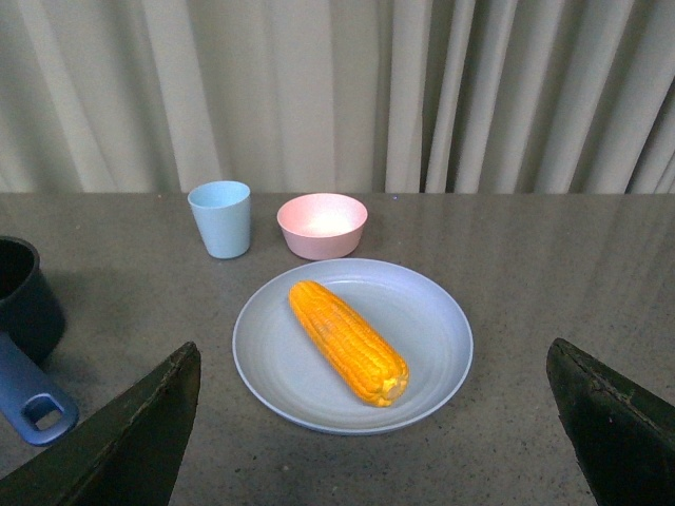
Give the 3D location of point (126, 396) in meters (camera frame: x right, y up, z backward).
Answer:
(-0.039, -0.026, -0.078)

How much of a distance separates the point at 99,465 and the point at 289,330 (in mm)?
374

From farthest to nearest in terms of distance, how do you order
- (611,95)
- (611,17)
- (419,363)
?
(611,95) → (611,17) → (419,363)

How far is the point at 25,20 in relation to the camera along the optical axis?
58.0 centimetres

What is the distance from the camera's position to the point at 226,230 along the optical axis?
0.53 metres

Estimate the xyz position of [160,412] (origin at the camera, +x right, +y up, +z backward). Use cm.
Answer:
(-3.4, -2.9, -7.9)

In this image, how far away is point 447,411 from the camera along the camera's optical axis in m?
0.36

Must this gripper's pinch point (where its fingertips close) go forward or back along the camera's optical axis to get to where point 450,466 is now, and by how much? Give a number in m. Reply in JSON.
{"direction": "forward", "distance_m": 0.219}

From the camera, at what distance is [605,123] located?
0.67m

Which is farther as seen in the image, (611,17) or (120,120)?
(120,120)

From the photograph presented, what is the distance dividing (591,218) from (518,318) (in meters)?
0.31

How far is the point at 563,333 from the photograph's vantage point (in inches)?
17.32

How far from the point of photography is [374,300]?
47.3 centimetres

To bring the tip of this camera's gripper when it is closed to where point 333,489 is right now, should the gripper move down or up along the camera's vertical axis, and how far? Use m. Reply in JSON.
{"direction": "down", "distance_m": 0.147}

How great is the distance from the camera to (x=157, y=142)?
2.367ft

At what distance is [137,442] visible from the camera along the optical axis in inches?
2.86

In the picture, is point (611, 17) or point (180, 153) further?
point (180, 153)

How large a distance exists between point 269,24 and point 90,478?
2.124ft

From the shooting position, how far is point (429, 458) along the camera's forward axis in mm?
324

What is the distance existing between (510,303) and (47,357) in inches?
19.43

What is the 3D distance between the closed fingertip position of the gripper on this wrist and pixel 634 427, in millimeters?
53

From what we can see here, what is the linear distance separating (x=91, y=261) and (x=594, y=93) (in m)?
0.75

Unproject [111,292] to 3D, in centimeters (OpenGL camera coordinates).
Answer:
(-27.2, -4.1, -50.1)

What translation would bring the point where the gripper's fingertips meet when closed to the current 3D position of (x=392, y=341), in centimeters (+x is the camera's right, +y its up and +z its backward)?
(4.7, -6.1, -32.2)

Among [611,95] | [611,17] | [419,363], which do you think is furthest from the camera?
[611,95]

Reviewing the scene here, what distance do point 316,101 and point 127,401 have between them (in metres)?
0.62

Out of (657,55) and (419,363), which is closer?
(419,363)
